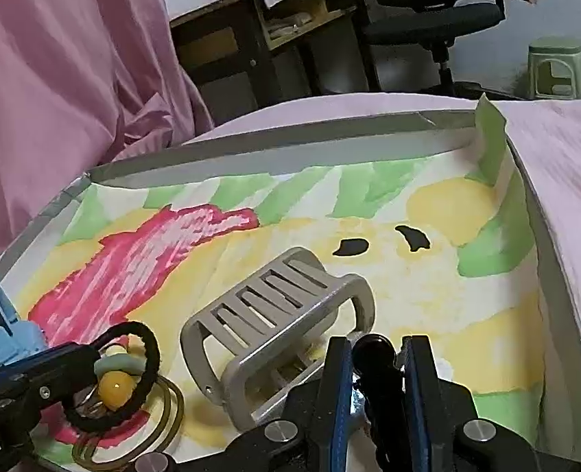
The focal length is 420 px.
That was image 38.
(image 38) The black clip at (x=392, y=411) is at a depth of 98 millimetres.
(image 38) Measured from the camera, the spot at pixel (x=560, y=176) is 218 millimetres away.
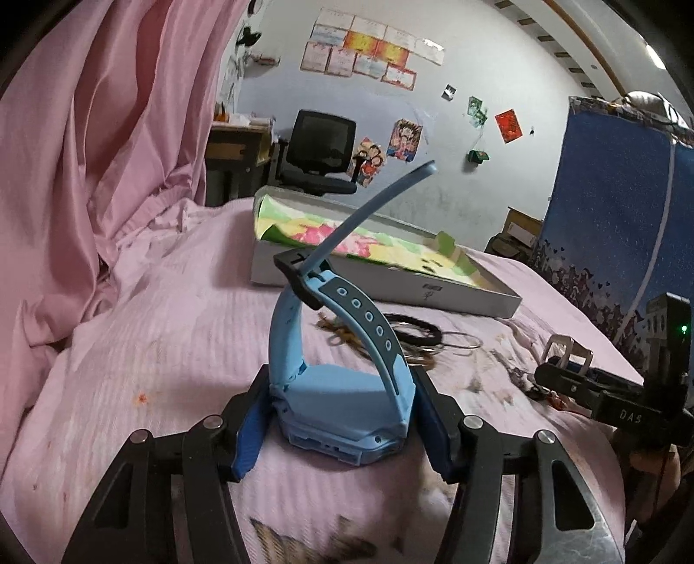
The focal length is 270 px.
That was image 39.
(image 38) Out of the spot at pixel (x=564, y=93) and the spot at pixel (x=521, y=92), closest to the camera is the spot at pixel (x=564, y=93).
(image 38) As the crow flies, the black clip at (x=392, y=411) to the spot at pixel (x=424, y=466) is 33 millimetres.
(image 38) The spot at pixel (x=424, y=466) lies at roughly 66 millimetres from the camera.
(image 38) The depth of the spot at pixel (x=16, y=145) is 627 millimetres.
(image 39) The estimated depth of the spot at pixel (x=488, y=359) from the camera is 185 millimetres.
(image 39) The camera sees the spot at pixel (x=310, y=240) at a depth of 322 millimetres.
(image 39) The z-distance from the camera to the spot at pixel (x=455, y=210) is 2336 millimetres.
